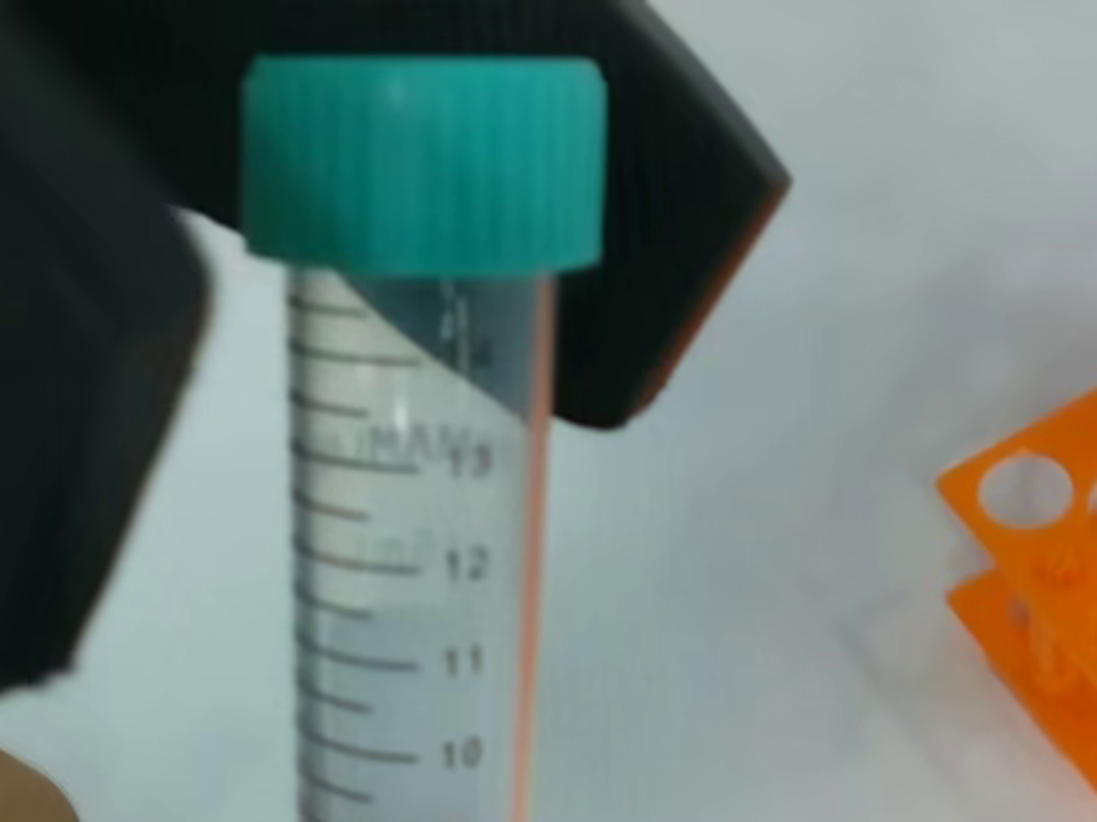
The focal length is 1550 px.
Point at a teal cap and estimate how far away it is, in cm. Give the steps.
Pixel: (385, 166)
Edge pixels: (425, 59), (425, 276)
Apparent span = 276 − 59 = 217 px
Real span ≈ 1.1 cm
Depth = focal length × real span ÷ apparent span = 1550 × 1.1 ÷ 217 = 7.9 cm
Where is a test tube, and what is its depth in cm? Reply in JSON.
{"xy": [418, 344], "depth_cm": 8.6}
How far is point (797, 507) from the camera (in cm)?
37.3
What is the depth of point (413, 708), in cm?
9.3
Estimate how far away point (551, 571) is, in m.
0.390
